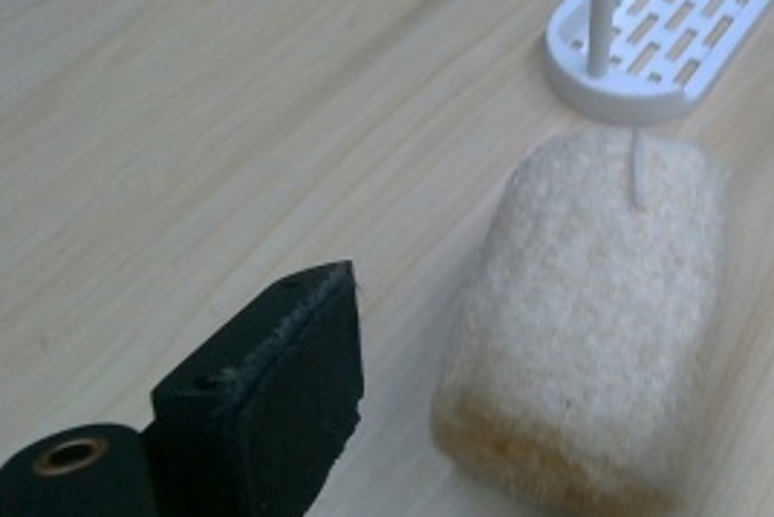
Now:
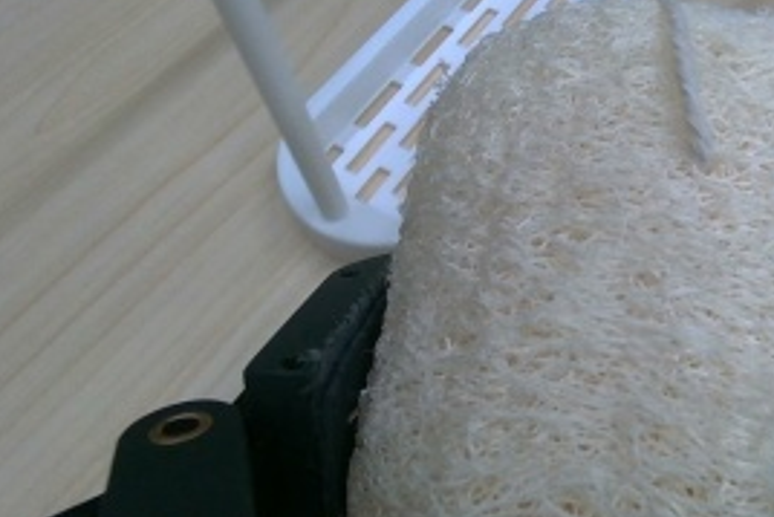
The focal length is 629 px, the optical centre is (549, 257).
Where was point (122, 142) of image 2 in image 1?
[412, 35]
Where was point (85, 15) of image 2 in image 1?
out of view
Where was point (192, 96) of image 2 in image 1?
[459, 6]
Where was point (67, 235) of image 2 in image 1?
[382, 94]
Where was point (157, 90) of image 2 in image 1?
[432, 2]
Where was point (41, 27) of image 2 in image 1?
out of view
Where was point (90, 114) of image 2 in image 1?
[385, 16]
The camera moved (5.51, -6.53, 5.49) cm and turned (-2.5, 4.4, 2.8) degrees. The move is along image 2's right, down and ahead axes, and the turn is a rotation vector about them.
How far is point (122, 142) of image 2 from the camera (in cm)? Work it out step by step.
Same point in image 1: (412, 35)
Lens distortion: small
Without the rotation = (412, 35) rotated by (2.5, -4.4, -2.8) degrees = (346, 7)
Disparity in x = 346 − 122 = 224 px
Pixels from centre = 346 − 549 = -203 px
Depth = (focal length × move right − pixels from centre × move ahead) ÷ disparity = (629 × 5.51 − (-203) × 5.49) ÷ 224 = (3465.79 − (-1114.47)) ÷ 224 = 4580.26 ÷ 224 = 20.4 cm
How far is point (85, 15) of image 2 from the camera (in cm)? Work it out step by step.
Same point in image 1: out of view, so can't triangulate
Estimated depth ≈ 23.0 cm
